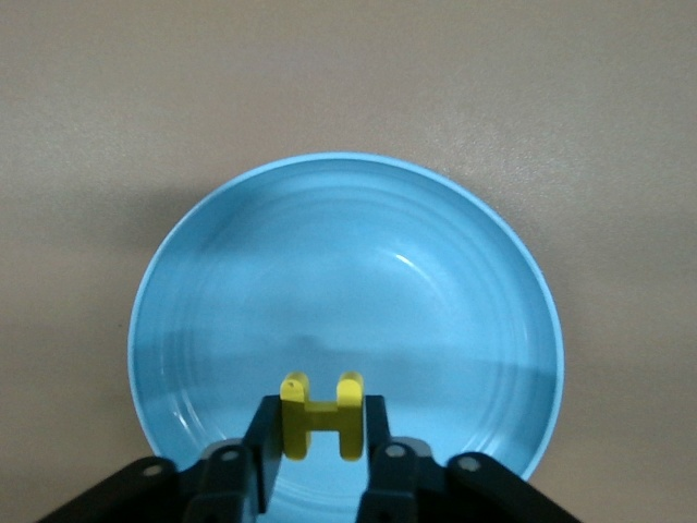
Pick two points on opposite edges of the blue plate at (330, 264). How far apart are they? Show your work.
Actual size ~ 18.8 cm
Edges: (135, 305), (557, 319)
Size in pixels = sqrt((557 - 135)**2 + (319 - 305)**2) = 422 px
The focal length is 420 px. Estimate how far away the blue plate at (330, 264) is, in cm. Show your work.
Distance = focal length * actual size / size in pixels = 420 * 18.8 / 422 = 18.7 cm
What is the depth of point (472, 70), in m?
0.192
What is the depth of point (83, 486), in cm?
23.9
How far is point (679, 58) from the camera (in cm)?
18.5
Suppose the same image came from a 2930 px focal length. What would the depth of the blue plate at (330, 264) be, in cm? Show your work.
Distance = focal length * actual size / size in pixels = 2930 * 18.8 / 422 = 130.5 cm
